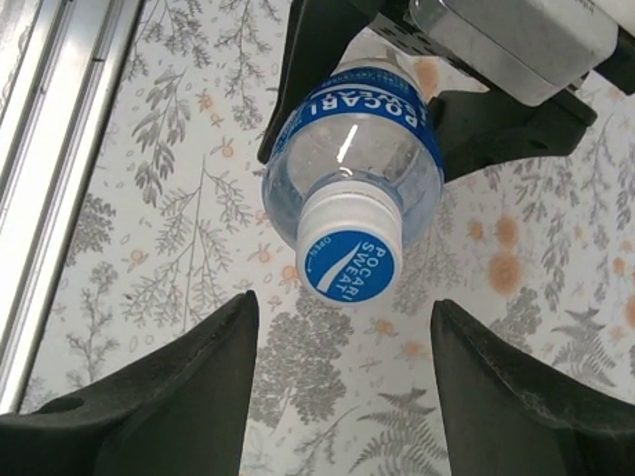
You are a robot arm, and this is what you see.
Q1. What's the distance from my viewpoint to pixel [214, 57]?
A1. ~44.2 centimetres

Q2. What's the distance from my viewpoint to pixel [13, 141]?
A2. ~38.7 centimetres

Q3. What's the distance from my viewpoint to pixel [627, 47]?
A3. ~11.8 centimetres

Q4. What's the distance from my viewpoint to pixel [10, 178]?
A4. ~38.4 centimetres

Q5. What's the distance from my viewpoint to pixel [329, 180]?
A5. ~16.3 centimetres

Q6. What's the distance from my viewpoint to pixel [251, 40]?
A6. ~45.4 centimetres

